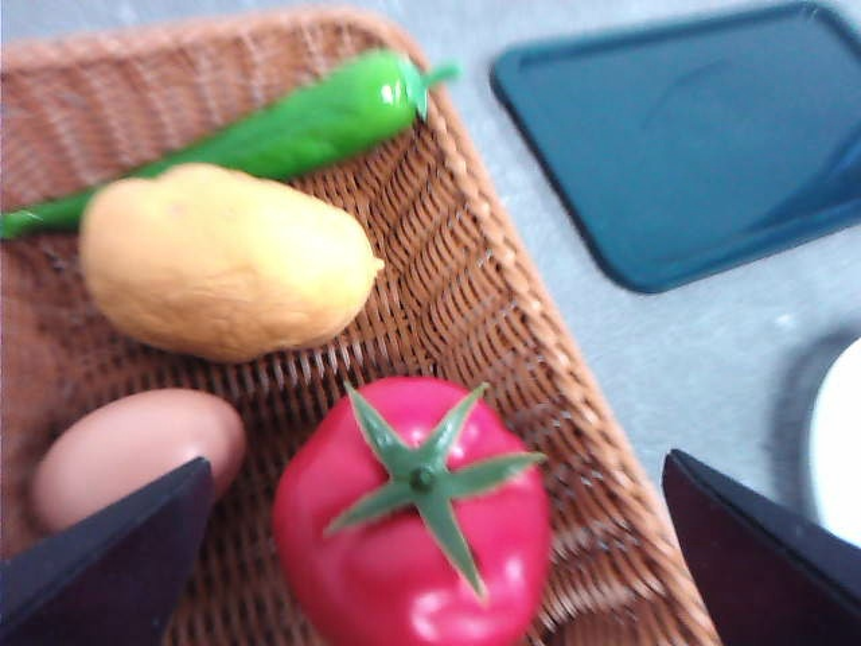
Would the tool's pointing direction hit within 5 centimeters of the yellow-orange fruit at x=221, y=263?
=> No
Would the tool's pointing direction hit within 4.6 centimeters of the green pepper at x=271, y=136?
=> No
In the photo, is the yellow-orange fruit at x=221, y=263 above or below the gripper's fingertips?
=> Above
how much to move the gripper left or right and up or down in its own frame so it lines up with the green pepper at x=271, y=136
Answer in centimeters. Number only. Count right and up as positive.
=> (-6.7, +5.6)
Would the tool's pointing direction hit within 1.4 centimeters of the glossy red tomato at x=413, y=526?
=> No
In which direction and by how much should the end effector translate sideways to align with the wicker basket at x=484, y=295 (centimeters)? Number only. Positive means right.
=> +1.5
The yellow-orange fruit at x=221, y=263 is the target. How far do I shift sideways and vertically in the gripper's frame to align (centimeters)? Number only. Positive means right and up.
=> (-6.9, +2.2)
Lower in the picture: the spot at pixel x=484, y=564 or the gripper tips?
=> The spot at pixel x=484, y=564
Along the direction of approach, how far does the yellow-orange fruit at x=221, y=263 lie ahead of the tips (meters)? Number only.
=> 0.079
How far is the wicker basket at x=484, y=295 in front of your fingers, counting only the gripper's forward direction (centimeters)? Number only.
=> 10.5
